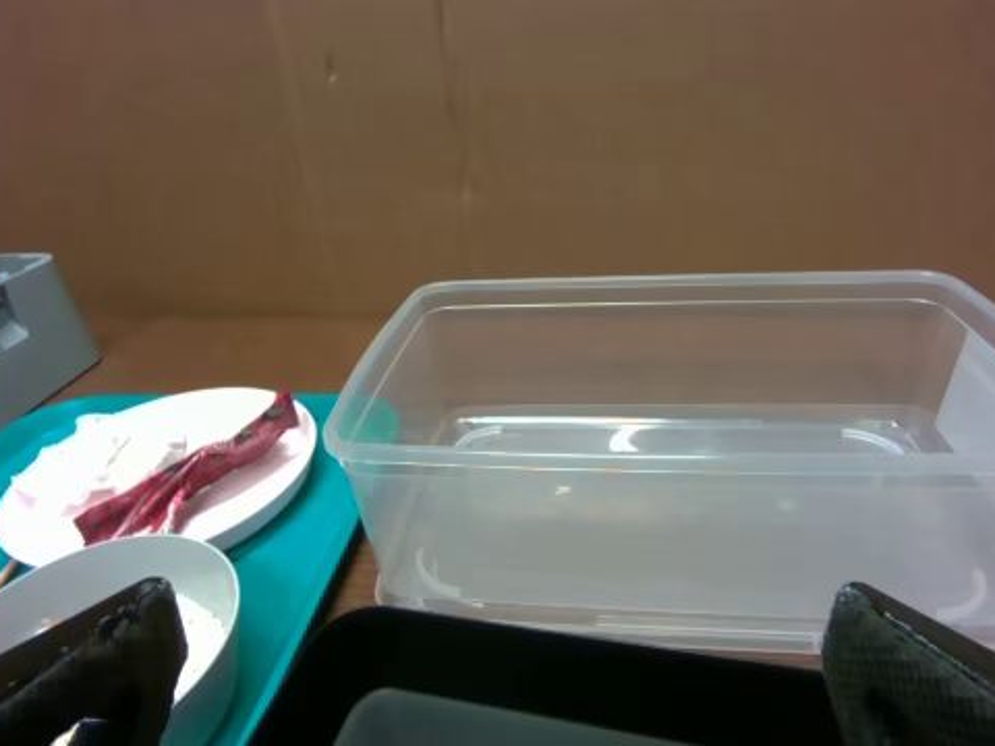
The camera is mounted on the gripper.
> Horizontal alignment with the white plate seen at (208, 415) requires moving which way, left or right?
Left.
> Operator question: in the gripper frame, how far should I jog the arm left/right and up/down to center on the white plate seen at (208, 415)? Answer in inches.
Left 8.4 in / down 6.3 in.
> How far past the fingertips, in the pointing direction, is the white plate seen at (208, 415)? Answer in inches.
Roughly 14.0 in.
